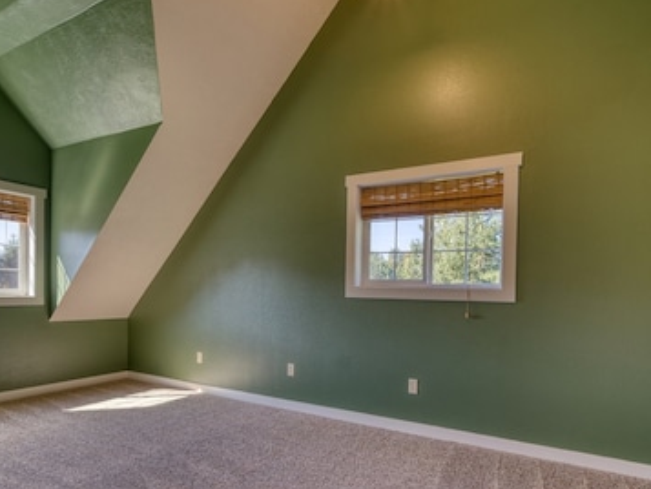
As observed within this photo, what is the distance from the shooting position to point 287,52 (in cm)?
386

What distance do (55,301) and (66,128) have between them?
167 centimetres

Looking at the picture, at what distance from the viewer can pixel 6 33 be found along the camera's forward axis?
3543 millimetres

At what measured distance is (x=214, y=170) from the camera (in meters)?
4.23

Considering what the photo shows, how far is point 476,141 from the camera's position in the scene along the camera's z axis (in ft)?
10.3

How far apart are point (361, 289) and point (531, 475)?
5.63 feet

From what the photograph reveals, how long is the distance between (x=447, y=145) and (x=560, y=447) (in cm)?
218

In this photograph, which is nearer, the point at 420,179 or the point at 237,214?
the point at 420,179

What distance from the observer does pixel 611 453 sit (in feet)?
8.15

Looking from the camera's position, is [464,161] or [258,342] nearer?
[464,161]

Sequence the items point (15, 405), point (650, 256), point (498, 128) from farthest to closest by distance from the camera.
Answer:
point (15, 405) > point (498, 128) > point (650, 256)

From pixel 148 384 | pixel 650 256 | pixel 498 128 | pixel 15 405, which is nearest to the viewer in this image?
pixel 650 256

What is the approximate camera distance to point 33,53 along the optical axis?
374 cm

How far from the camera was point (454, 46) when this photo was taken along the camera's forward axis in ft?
10.8

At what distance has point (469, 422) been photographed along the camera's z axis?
295cm

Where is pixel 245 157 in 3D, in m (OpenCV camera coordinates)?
(-0.75, -0.77, 4.22)

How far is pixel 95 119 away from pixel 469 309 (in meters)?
3.48

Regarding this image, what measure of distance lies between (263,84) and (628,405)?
358cm

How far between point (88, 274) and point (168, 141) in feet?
5.18

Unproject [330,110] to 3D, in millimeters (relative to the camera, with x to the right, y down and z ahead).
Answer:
(51, -1085, 3800)

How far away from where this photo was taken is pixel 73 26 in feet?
11.1

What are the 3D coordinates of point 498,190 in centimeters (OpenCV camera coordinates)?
(119, -34, 304)

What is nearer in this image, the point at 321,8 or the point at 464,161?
the point at 464,161
